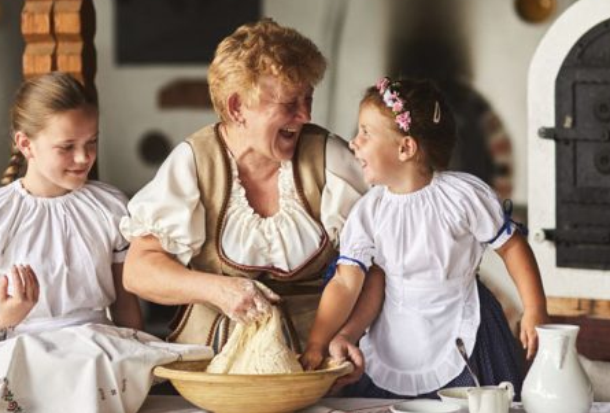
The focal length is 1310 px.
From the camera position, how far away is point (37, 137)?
304 cm

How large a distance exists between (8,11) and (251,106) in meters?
6.65

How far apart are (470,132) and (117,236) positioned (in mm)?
5301

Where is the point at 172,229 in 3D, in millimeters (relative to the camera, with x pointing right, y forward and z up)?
(-301, 2975, -53)

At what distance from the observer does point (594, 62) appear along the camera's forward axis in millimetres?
4878

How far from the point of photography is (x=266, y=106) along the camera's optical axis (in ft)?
9.69

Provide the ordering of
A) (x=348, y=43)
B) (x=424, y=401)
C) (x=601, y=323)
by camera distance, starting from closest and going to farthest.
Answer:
1. (x=424, y=401)
2. (x=601, y=323)
3. (x=348, y=43)

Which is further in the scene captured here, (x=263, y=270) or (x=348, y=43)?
(x=348, y=43)

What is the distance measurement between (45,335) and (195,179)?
53 centimetres

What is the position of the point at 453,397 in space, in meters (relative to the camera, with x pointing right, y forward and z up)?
(0.30, 2.63, -0.38)

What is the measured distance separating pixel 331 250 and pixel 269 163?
9.8 inches

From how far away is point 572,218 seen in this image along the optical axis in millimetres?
4949

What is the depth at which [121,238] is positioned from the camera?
3145mm

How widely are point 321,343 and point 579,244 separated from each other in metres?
2.31

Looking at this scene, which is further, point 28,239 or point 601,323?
point 601,323

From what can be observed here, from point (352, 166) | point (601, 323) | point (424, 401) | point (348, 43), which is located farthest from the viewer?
point (348, 43)

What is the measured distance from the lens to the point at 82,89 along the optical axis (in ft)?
10.2

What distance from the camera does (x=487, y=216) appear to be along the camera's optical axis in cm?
290

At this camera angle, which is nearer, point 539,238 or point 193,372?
point 193,372

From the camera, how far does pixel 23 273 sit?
2.81 meters

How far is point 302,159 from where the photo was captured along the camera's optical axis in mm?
3067

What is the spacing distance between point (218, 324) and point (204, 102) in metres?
5.86

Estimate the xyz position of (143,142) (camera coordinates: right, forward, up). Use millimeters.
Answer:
(-1111, 9009, 443)
